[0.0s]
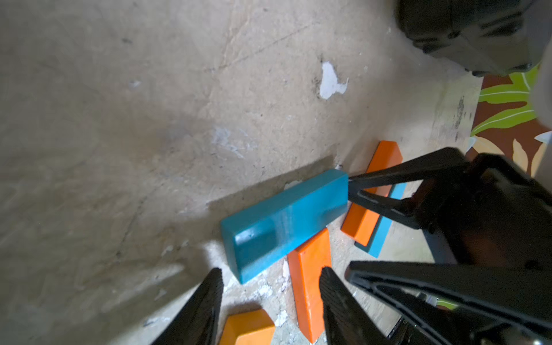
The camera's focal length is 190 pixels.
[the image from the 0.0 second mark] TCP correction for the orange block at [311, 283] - right: 3 cm / down: 4 cm
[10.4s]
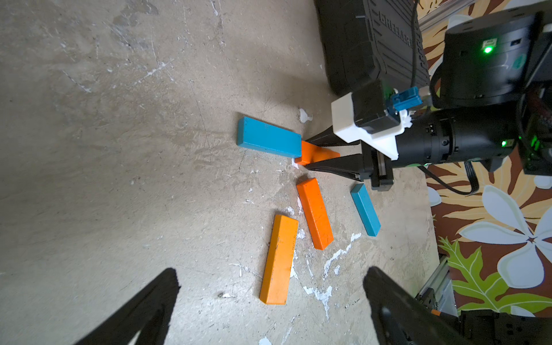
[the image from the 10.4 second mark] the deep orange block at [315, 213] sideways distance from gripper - right: 6 cm
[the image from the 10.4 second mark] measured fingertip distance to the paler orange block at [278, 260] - 13 cm
